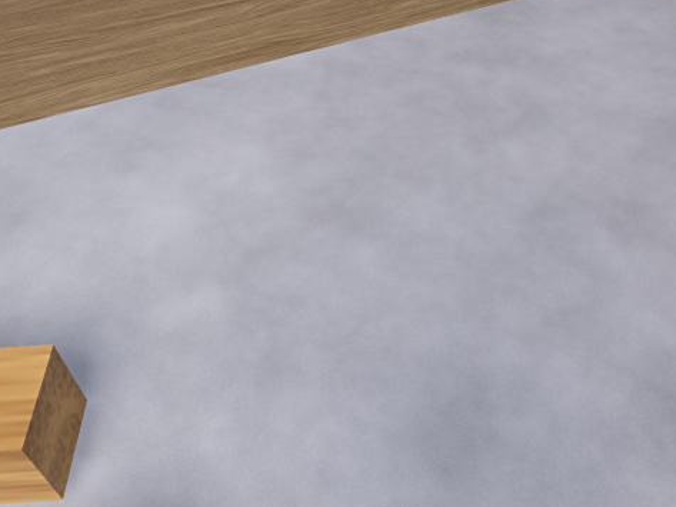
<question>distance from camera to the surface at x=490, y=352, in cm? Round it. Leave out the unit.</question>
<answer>28</answer>
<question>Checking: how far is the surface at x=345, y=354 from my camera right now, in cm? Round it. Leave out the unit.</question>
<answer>28</answer>
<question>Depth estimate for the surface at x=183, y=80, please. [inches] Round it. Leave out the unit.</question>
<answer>63</answer>
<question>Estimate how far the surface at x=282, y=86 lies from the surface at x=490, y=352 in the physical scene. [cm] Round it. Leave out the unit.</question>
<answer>22</answer>
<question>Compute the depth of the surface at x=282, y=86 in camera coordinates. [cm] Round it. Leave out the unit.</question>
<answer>41</answer>
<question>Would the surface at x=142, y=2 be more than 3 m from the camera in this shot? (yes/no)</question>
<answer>no</answer>
